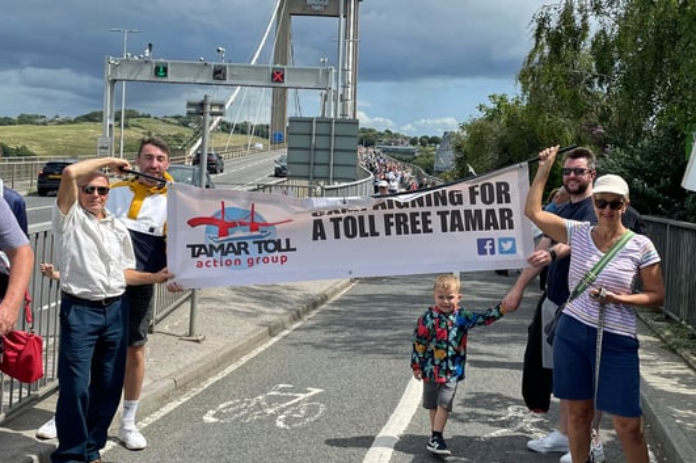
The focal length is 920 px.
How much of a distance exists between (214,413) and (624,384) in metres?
3.69

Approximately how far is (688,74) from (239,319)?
25.7 feet

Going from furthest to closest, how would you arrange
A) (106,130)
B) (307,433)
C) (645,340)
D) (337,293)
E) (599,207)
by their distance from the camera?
(106,130)
(337,293)
(645,340)
(307,433)
(599,207)

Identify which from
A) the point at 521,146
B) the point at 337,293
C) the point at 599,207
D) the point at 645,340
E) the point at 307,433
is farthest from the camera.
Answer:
the point at 521,146

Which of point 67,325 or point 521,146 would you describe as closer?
point 67,325

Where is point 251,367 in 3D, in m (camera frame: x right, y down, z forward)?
(-1.00, 1.41, 9.45)

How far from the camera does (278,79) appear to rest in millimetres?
51209

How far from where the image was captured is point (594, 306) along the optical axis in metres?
4.93

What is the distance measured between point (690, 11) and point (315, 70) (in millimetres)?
37736

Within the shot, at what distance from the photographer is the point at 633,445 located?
4.92m

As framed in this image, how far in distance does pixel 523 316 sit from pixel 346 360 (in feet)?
15.0

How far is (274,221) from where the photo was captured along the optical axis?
6.44m

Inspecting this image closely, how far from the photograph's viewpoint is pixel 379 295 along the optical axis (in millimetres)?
15590

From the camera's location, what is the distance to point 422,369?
6.34 m

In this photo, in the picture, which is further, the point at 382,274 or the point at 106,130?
the point at 106,130

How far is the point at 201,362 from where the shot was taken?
900 centimetres

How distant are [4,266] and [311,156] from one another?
19.2 m

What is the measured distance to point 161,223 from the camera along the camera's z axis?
250 inches

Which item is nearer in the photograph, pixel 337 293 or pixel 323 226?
pixel 323 226

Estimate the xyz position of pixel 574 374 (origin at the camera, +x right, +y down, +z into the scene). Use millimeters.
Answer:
(1239, 781, 4981)

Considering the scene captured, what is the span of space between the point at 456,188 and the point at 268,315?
646cm

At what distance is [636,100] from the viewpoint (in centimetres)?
1781

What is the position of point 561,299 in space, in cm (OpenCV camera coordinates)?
(135, 43, 578)
